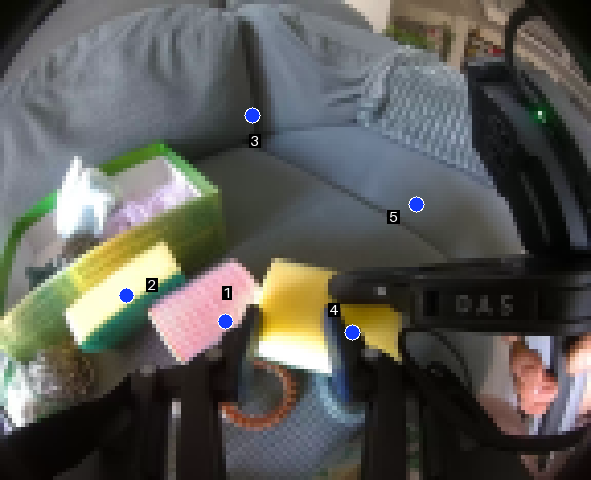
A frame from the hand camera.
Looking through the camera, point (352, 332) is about 8.6 centimeters away.
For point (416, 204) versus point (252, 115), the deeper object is point (252, 115).
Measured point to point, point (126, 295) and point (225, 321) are 6.6 centimeters apart.
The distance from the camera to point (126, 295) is 10.9 centimeters.
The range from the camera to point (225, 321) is 12.0 centimeters.
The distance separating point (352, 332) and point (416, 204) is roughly 30.3 centimeters.
